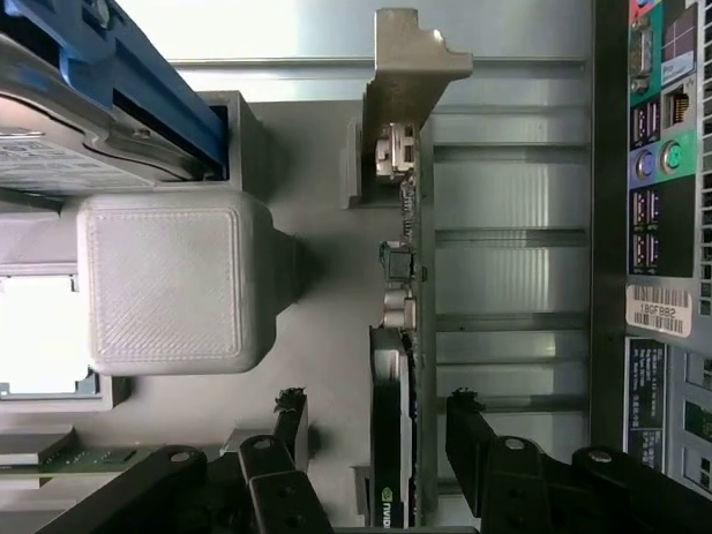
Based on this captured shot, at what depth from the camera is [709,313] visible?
6.06 inches

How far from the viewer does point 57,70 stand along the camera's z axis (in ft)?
0.255

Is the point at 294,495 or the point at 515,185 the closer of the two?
the point at 294,495

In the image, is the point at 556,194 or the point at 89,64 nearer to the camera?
the point at 89,64

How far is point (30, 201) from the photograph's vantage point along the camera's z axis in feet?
0.611

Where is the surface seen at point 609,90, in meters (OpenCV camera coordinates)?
(0.109, -0.076, 0.195)

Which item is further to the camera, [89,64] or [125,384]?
[125,384]

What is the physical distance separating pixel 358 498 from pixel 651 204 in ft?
0.560

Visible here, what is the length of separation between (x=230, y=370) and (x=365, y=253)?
5.59 inches

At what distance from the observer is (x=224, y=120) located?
17.1 centimetres

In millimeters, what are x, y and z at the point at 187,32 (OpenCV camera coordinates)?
(-78, -109, 210)

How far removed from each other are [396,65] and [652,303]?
0.155 metres

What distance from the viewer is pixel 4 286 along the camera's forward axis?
0.626 feet

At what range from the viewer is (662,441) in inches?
7.82

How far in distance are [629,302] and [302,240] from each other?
0.477 feet

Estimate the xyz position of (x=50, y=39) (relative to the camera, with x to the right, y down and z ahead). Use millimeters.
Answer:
(-50, -37, 74)

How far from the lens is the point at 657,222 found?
0.179 metres

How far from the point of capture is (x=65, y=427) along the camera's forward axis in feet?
0.669

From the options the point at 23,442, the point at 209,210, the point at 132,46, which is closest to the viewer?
the point at 209,210

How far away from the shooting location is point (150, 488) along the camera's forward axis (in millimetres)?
83

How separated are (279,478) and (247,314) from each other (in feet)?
0.129

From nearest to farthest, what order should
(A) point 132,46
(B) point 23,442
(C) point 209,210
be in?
(C) point 209,210
(A) point 132,46
(B) point 23,442

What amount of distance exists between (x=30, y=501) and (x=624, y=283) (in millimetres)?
287
